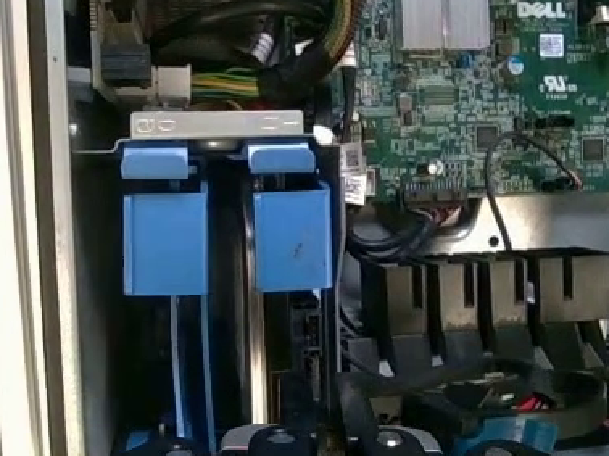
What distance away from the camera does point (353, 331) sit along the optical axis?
0.860 feet

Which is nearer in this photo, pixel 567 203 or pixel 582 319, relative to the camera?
pixel 582 319

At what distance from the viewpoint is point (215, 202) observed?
0.18m

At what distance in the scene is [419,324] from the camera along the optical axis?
244 mm

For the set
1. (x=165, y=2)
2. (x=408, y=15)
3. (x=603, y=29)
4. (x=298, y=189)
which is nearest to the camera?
(x=298, y=189)

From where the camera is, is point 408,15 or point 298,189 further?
point 408,15

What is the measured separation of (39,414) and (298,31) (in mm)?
231

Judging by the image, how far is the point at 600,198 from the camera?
1.139ft

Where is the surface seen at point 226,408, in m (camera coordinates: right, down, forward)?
(-0.026, 0.060, 0.212)

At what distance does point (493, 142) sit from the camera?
1.038 ft

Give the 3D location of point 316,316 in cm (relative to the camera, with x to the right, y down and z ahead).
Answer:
(0.3, 2.4, 17.8)

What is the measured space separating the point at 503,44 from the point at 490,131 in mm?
44

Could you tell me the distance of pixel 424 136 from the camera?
0.32 m

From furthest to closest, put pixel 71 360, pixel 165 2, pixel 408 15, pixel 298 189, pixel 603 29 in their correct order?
1. pixel 603 29
2. pixel 408 15
3. pixel 165 2
4. pixel 298 189
5. pixel 71 360

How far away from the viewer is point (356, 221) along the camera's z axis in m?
0.32

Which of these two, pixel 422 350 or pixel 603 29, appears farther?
pixel 603 29

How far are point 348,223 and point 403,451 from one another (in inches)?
8.26

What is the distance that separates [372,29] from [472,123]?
0.07 meters

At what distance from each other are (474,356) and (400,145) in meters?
0.12

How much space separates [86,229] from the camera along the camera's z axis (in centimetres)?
15.5

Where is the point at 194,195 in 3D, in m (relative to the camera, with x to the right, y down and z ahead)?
(-0.029, -0.008, 0.163)

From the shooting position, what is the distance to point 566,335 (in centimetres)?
25.4
